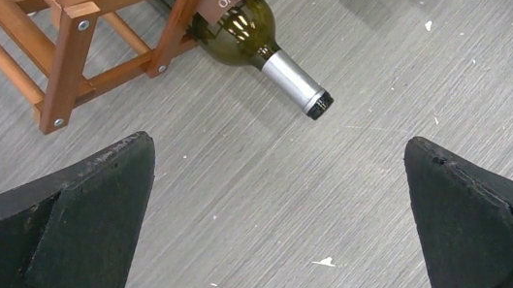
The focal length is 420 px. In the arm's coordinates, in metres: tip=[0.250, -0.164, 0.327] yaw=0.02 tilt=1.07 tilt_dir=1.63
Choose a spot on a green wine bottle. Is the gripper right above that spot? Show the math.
Green wine bottle: pixel (235, 37)
Where the gripper would land: (302, 162)
Offset right in the picture ≈ -0.056 m
Offset up in the picture ≈ 0.107 m
Picture right, in the arm's axes = (cos(yaw), sin(yaw)) = (cos(0.02), sin(0.02)) = (1.000, 0.020)
Picture up, in the arm's axes = (-sin(yaw), cos(yaw)) = (-0.020, 1.000)
Move = offset right × picture right + offset up × picture up = -0.056 × (1.000, 0.020) + 0.107 × (-0.020, 1.000) = (-0.058, 0.106) m
Goal = tip + move = (0.250, -0.164) + (-0.058, 0.106) = (0.192, -0.058) m
Length of the move = √((-0.058)² + 0.106²) = 0.121 m
Lined up (within 0.02 m)? 0.121 ≥ 0.02, so no
